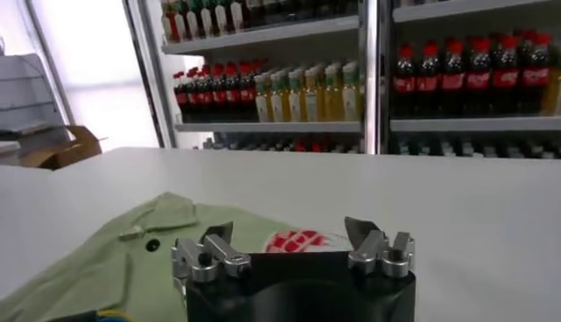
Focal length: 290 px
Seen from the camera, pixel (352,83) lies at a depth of 1056 millimeters.
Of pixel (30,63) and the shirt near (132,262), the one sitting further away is pixel (30,63).
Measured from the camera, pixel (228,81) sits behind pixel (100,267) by 912 millimeters.
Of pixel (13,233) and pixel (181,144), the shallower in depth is pixel (13,233).
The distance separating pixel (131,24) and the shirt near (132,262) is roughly 1216 millimeters.
